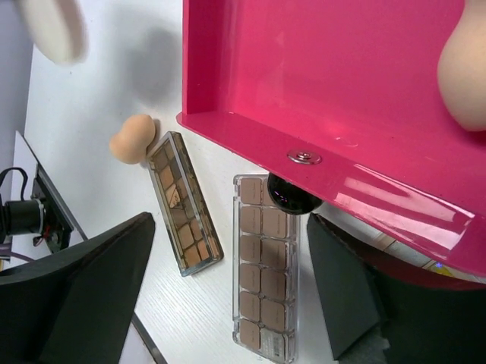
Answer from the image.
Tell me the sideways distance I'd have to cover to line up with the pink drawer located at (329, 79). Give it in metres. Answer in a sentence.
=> The arm's lateral step to align the jaws with the pink drawer is 0.047 m to the right.
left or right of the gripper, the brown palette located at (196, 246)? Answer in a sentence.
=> From the hand's current position, the brown palette located at (196, 246) is to the left.
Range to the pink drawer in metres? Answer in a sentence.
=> Seen from the camera, the pink drawer lies at a depth of 0.139 m.
